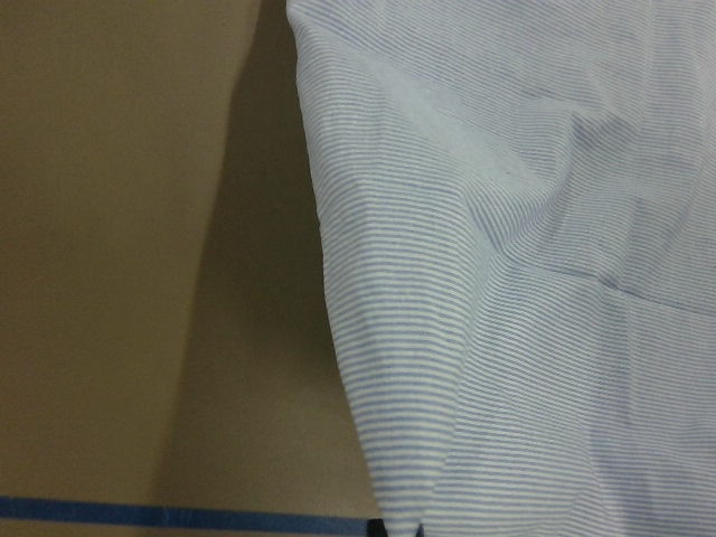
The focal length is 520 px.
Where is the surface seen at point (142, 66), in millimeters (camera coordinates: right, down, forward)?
(-103, -98, 247)

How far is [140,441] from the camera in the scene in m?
0.241

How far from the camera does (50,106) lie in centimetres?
23.6

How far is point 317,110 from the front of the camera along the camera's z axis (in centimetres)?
20.8

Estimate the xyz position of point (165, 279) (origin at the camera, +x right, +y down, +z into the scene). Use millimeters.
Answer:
(-91, 4, 246)

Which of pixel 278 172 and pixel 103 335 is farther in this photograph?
pixel 278 172

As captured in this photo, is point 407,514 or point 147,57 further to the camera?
point 147,57

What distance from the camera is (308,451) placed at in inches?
10.31

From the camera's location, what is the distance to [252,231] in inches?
10.11

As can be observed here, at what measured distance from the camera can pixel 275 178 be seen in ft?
0.854

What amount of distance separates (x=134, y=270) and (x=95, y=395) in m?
0.059

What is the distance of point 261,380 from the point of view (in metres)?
0.256

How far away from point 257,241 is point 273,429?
93 mm

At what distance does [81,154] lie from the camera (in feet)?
0.785

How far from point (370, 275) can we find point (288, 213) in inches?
3.90

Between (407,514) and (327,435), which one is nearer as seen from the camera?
(407,514)

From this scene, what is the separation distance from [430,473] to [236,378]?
0.130 m

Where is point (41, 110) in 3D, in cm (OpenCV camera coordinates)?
(-14.4, -7.3, 23.5)

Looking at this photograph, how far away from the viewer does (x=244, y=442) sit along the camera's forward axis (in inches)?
9.99

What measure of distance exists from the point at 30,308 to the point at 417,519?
0.626 ft

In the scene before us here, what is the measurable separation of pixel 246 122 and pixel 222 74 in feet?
0.086
